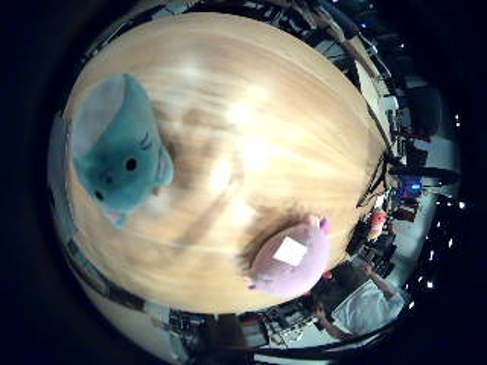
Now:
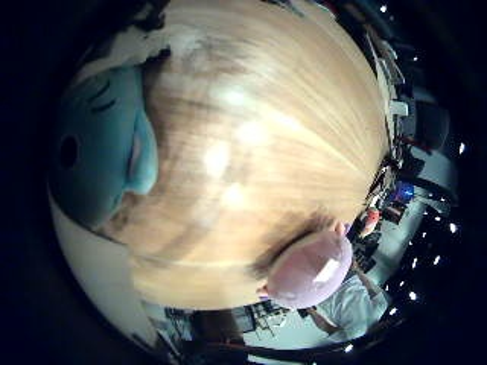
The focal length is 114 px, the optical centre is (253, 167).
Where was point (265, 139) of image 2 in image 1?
[234, 155]
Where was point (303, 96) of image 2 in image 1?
[259, 124]
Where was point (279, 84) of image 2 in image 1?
[240, 120]
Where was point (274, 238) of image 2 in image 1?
[257, 230]
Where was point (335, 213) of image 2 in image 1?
[317, 212]
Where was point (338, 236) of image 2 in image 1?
[309, 225]
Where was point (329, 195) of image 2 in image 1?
[302, 194]
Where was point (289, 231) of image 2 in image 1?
[268, 224]
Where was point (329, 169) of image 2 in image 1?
[294, 172]
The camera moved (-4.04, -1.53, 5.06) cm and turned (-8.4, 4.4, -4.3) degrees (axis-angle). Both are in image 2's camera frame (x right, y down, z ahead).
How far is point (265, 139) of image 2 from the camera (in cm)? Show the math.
In image 1: (234, 155)
Lens distortion: small
Without the rotation = (234, 155) rotated by (8.4, -4.4, 4.3) degrees = (226, 136)
Shift in x = 226 - 265 = -39 px
Pixels from centre = 226 - 253 = -27 px
Depth = (focal length · move right - pixels from centre · move ahead) / shift = (114 · (-4.04) - (-27) · 5.06) / (-39) = (-460.56 - (-136.62)) / (-39) = -323.94 / (-39) = 8.3 cm
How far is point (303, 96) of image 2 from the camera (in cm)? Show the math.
In image 1: (259, 124)
Lens distortion: too large to triangulate
Depth by eye ≈ 8.3 cm
